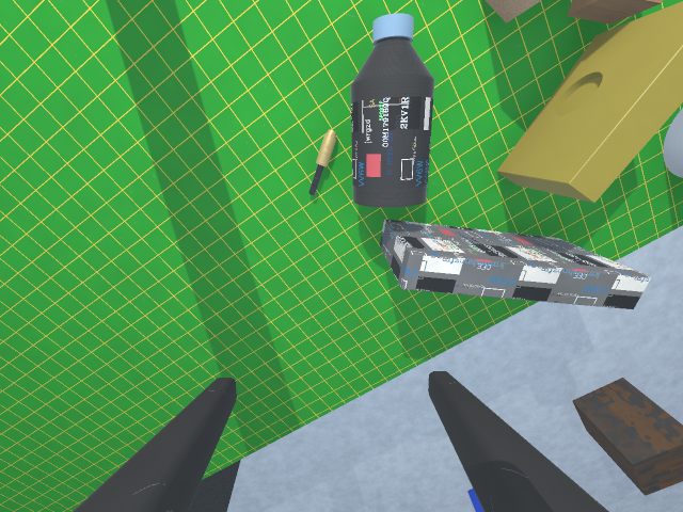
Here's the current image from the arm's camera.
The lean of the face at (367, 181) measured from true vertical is 45 degrees.
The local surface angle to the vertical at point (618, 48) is 0 degrees.
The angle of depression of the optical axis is 68 degrees.
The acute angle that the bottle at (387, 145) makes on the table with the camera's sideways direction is 88 degrees.
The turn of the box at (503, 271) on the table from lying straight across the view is 7 degrees.
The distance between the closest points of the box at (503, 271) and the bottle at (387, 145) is 26 mm.
